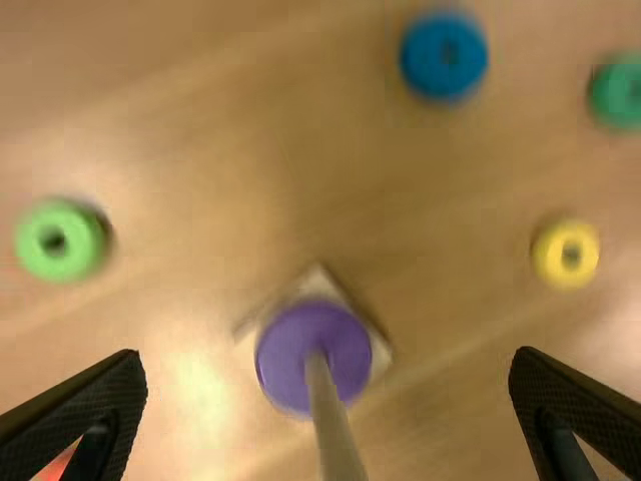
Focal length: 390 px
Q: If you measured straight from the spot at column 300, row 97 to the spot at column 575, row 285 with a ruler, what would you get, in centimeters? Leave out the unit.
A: 26.5
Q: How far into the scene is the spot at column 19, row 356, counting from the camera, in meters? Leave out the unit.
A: 0.267
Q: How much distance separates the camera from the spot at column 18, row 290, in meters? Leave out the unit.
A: 0.267
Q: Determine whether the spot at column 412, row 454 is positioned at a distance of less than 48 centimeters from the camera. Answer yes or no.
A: Yes
